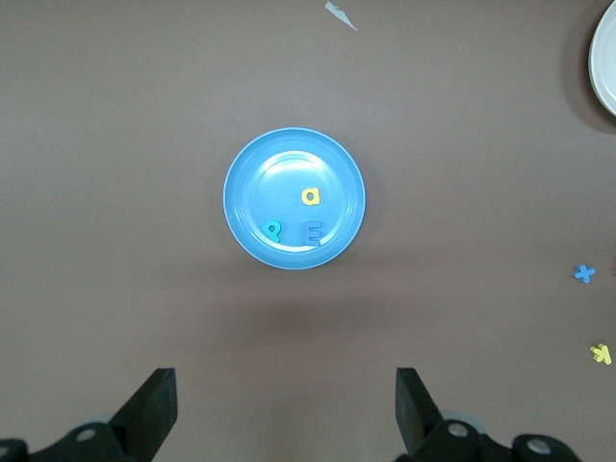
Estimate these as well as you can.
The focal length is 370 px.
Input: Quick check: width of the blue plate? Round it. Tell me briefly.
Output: Around 0.20 m across.
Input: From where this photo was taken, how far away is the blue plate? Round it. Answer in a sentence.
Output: The camera is 0.54 m from the blue plate.
